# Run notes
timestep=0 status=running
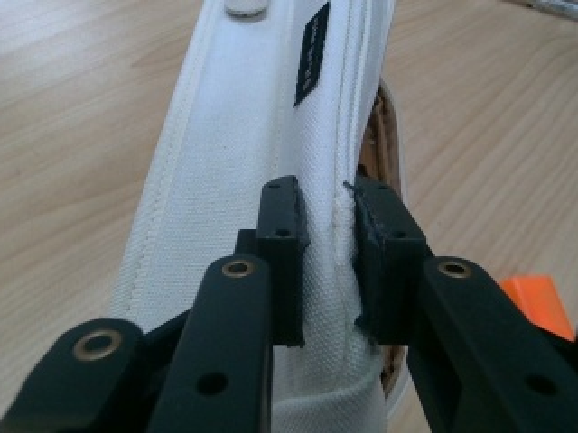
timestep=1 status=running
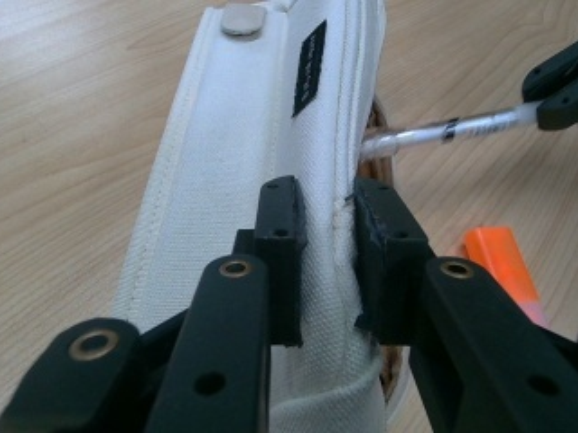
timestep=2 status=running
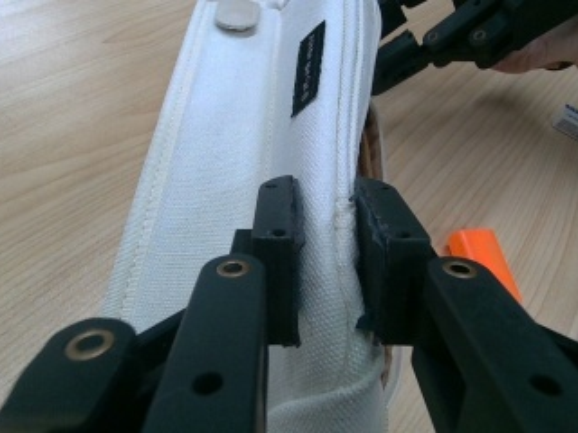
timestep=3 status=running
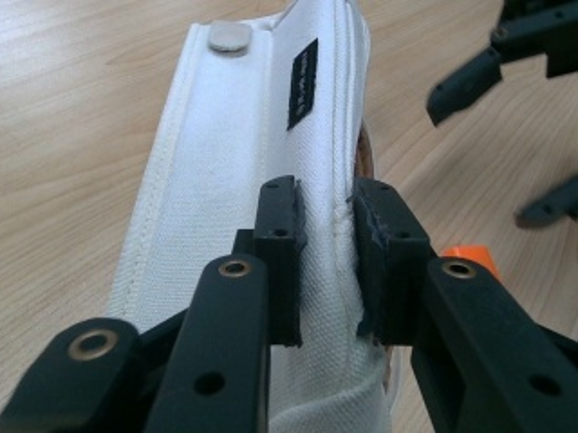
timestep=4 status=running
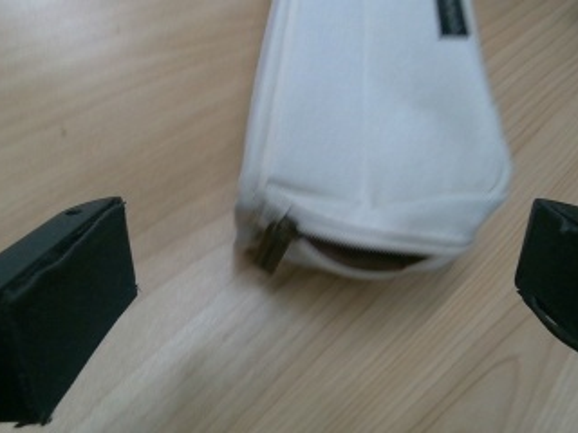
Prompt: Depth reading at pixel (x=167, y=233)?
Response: 16.6 centimeters

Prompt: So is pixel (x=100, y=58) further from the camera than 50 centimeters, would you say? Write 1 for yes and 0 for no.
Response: 0

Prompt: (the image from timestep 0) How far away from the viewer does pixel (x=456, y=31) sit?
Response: 28.5 centimeters

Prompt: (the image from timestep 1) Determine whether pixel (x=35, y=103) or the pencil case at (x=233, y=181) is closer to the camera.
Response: the pencil case at (x=233, y=181)

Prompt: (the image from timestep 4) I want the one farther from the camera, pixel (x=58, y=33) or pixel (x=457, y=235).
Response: pixel (x=58, y=33)

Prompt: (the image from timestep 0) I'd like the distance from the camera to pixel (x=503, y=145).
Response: 23.6 centimeters

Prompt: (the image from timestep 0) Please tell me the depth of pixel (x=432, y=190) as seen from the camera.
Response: 21.2 centimeters

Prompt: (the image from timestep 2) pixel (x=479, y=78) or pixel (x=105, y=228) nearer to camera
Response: pixel (x=105, y=228)

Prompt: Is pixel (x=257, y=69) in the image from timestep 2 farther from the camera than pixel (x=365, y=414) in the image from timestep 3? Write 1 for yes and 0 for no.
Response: 1

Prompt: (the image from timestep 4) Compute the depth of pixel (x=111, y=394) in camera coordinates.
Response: 13.5 centimeters

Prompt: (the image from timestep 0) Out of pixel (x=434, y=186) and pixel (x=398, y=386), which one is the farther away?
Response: pixel (x=434, y=186)

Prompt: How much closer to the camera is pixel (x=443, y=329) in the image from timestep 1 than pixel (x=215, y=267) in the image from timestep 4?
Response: 9.5 centimeters

